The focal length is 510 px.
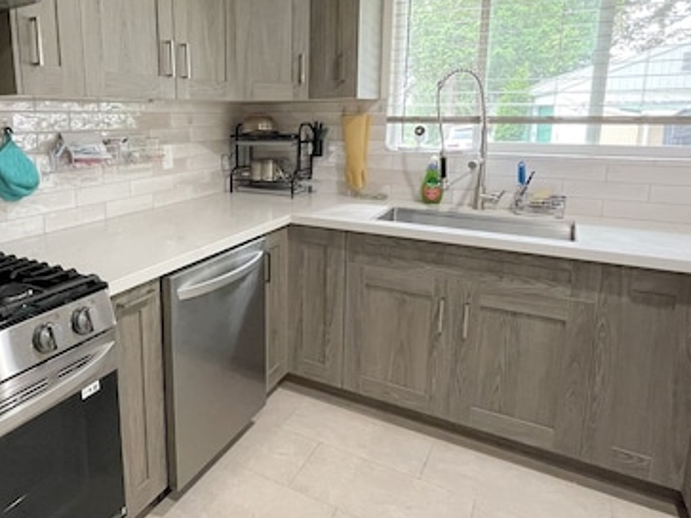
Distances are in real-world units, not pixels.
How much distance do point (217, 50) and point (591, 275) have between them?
164 cm

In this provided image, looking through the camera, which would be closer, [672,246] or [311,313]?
[672,246]

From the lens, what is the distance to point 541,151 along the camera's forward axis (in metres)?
2.41

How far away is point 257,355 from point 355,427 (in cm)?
55

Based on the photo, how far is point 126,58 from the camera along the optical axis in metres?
1.58

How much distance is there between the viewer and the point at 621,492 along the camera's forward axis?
2112 millimetres

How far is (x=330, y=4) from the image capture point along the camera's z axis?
7.35ft

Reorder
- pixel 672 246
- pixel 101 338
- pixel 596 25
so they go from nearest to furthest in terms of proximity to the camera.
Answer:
pixel 101 338 < pixel 672 246 < pixel 596 25

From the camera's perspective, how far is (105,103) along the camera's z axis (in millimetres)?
1851

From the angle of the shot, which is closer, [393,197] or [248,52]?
[248,52]

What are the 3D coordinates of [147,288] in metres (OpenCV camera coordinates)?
(-0.59, 0.09, 1.43)

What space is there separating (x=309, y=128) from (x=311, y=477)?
1.61 m

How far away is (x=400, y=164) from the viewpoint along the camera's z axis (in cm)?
260

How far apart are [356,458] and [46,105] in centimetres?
176

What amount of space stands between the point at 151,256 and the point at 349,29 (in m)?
1.42

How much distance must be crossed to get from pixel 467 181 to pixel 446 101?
0.40 m

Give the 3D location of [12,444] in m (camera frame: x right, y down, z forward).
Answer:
(-0.72, 0.40, 1.03)

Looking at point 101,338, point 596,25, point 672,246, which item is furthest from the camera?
point 596,25

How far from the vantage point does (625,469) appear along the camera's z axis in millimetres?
2026

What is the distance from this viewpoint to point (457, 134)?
2.54 m

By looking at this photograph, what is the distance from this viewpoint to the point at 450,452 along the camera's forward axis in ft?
7.26

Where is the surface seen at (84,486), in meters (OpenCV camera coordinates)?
(-0.67, 0.58, 1.26)
